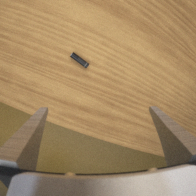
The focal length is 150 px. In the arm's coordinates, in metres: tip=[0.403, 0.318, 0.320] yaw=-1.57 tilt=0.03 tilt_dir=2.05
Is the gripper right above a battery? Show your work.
Battery: pixel (79, 60)
Spot straight below the gripper: (94, 44)
Gap right in the image ~ -0.036 m
Gap up in the image ~ -0.036 m
Image right, in the arm's axes = (cos(yaw), sin(yaw)) = (cos(-1.57), sin(-1.57)) = (0.001, -1.000)
Image up, in the arm's axes = (-sin(yaw), cos(yaw)) = (1.000, 0.001)
Move = gap right * image right + gap up * image up = -0.036 * (0.001, -1.000) + (-0.036) * (1.000, 0.001) = (-0.036, 0.036) m
Target = tip + move = (0.403, 0.318) + (-0.036, 0.036) = (0.367, 0.354) m
Length of the move = sqrt((-0.036)**2 + 0.036**2) = 0.051 m
Lined up (within 0.02 m)? 0.051 >= 0.02, so no
